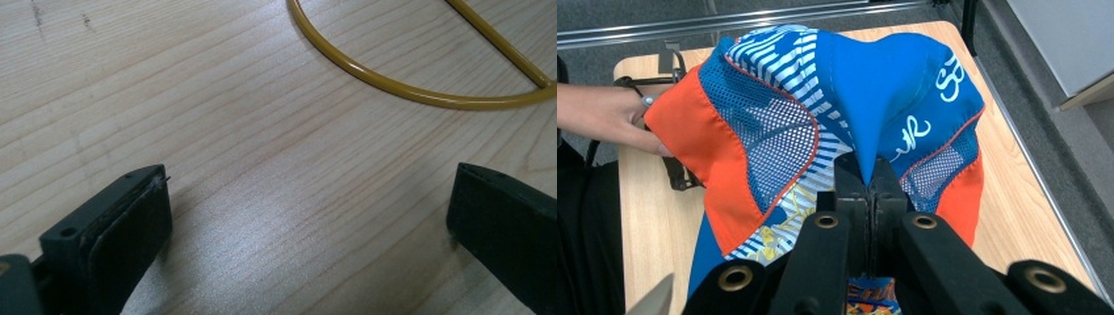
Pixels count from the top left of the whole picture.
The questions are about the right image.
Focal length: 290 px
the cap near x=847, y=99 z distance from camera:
10 centimetres.
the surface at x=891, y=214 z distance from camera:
8 centimetres.
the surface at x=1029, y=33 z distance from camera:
133 centimetres.
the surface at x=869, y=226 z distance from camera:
8 centimetres.
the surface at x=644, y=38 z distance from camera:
117 centimetres.
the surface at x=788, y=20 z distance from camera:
130 centimetres.
